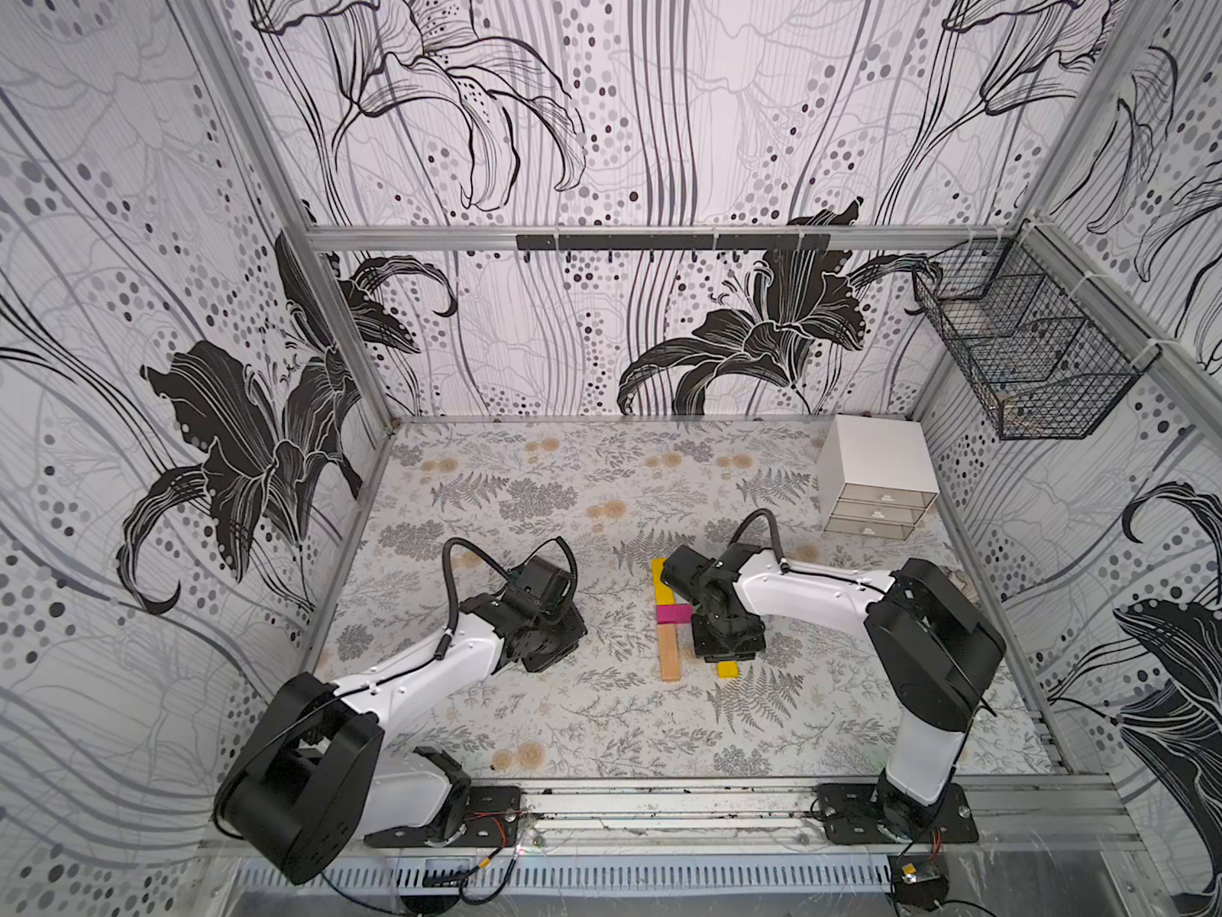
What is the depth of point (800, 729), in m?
0.829
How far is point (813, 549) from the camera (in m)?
1.027
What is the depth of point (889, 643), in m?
0.482
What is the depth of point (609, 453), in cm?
117.7
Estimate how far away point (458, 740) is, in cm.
82.3
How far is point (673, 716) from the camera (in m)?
0.839
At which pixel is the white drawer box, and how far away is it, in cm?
(879, 485), 92.2 cm
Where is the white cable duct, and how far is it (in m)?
(649, 872), 0.715 m
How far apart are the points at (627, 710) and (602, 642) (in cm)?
11.5
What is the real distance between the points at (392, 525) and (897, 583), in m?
0.880
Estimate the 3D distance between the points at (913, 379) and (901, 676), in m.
0.886
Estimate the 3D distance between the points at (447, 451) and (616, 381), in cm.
39.0
